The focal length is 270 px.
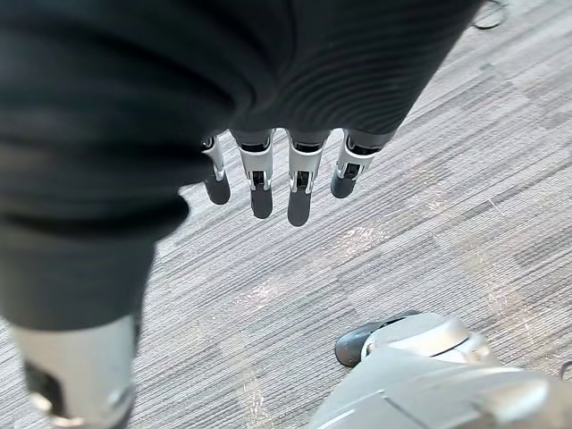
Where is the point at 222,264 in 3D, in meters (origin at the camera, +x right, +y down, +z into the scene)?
(-0.134, 0.095, 0.646)

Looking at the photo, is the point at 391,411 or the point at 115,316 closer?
the point at 115,316

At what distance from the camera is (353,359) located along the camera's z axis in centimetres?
50.2

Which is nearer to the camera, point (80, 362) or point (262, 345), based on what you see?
point (80, 362)

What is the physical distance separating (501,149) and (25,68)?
0.726 meters

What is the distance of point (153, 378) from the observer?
0.618 meters

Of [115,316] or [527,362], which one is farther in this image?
[527,362]

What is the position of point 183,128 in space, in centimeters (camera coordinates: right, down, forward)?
(-1.8, -1.8, 5.2)

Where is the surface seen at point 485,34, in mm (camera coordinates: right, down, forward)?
(494, -451, 635)

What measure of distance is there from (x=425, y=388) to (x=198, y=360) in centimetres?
52.4

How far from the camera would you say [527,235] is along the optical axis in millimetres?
501

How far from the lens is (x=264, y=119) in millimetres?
75

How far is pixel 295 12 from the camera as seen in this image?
4.6cm

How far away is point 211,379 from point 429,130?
2.386ft

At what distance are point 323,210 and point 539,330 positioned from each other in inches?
17.22

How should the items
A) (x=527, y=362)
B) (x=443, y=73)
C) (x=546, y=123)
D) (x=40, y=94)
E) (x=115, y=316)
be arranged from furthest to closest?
(x=443, y=73)
(x=546, y=123)
(x=527, y=362)
(x=115, y=316)
(x=40, y=94)

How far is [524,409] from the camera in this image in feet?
0.525

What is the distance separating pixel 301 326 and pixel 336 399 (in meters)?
0.324

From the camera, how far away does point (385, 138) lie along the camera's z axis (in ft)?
0.338

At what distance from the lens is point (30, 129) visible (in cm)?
4.2

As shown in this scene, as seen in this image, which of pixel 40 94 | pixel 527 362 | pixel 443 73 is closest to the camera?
pixel 40 94

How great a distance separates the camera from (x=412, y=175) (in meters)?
0.588
